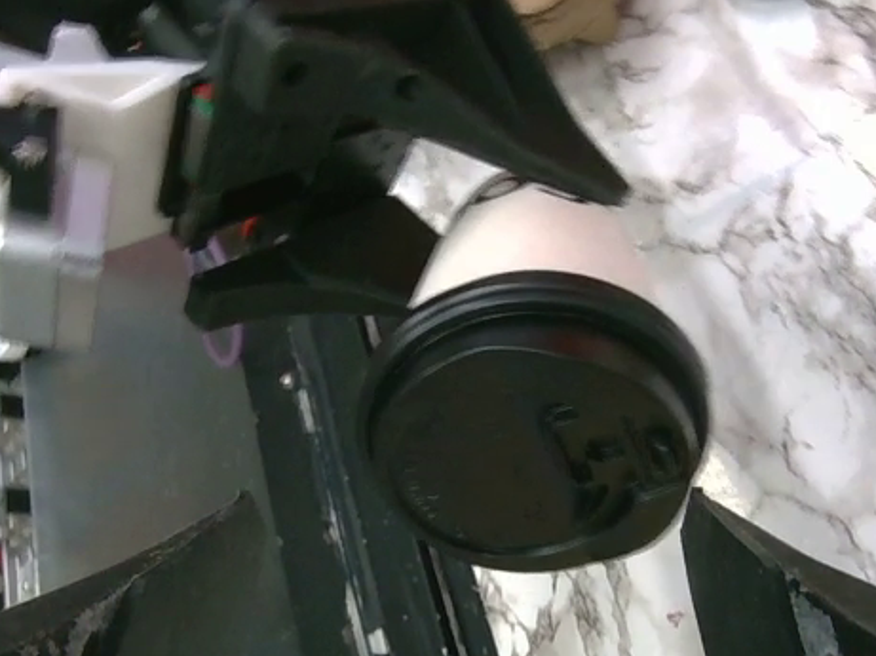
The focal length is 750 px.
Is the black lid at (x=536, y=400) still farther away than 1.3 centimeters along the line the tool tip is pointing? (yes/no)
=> Yes.
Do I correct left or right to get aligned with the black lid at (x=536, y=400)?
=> right
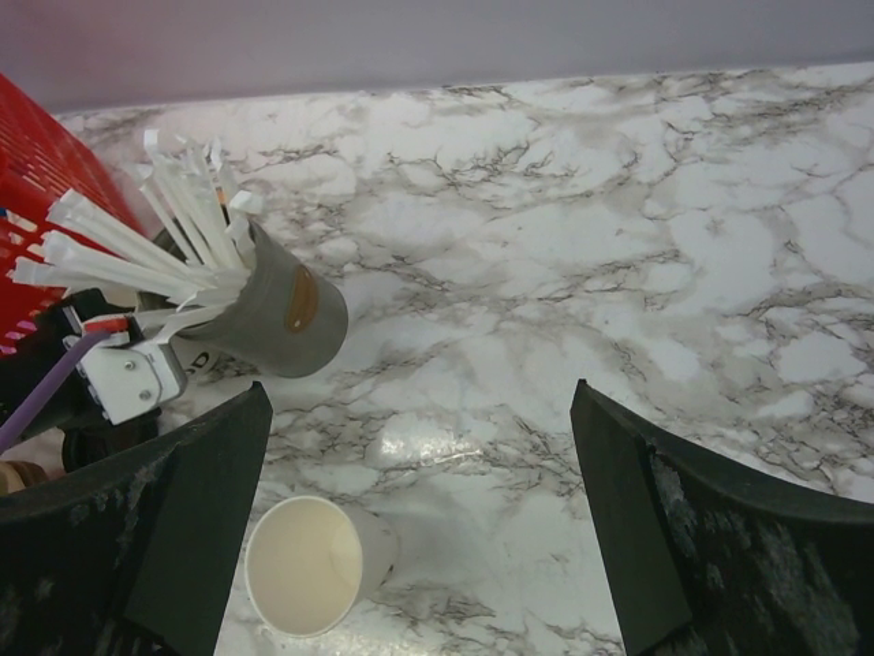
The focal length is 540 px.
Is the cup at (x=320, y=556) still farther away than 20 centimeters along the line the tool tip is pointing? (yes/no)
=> No.
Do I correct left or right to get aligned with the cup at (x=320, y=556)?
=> left
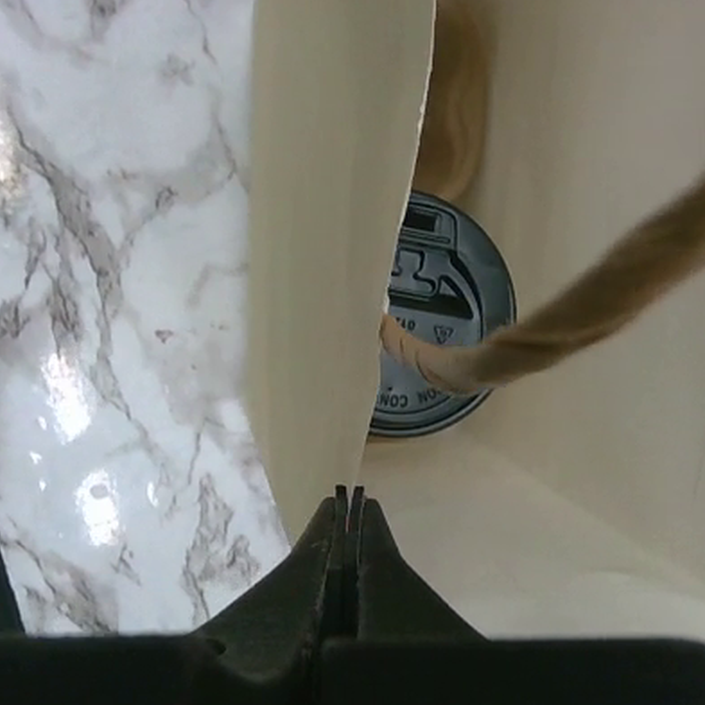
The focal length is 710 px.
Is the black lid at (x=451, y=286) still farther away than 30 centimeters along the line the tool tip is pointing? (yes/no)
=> No.
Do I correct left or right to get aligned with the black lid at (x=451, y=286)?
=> right
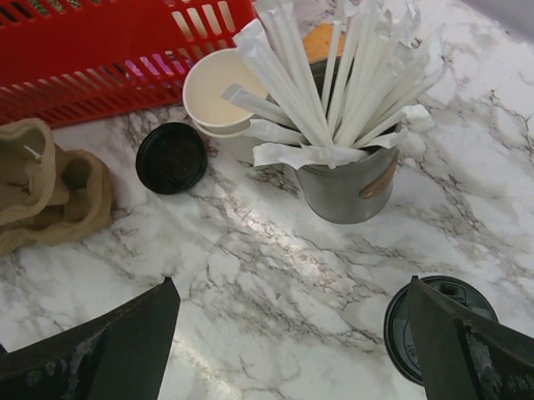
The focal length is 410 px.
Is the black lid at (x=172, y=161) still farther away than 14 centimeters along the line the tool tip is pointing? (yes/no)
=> Yes.
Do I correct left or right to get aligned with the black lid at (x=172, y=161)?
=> left
